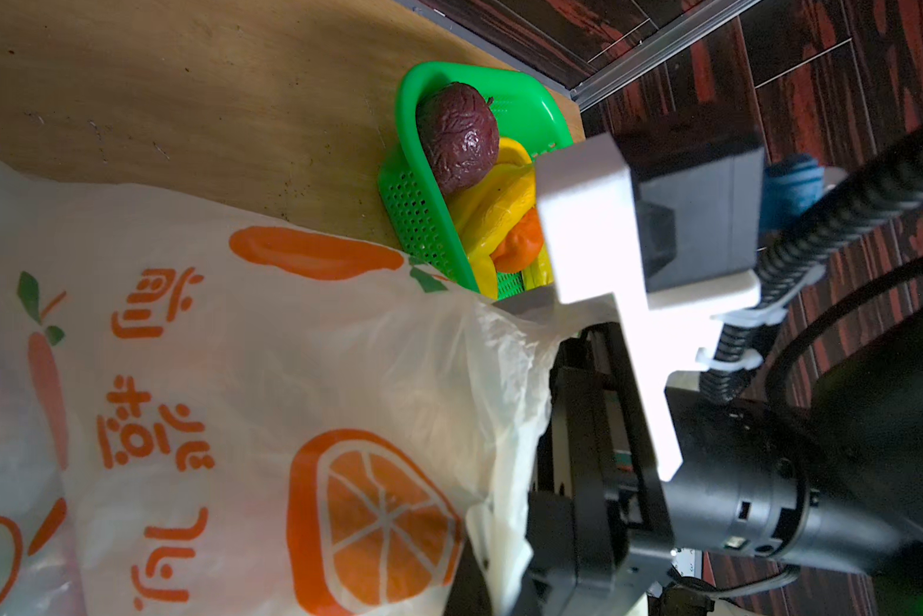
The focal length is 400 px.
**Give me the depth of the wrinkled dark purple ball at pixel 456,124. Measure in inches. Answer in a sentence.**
The wrinkled dark purple ball at pixel 456,124 has a depth from the camera of 11.8 in.

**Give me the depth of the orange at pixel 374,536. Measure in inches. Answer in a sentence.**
The orange at pixel 374,536 has a depth from the camera of 4.0 in.

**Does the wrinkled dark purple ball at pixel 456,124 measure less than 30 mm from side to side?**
no

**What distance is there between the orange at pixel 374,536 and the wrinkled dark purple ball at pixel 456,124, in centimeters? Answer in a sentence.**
A string stretched from the orange at pixel 374,536 to the wrinkled dark purple ball at pixel 456,124 would measure 28.0 cm.

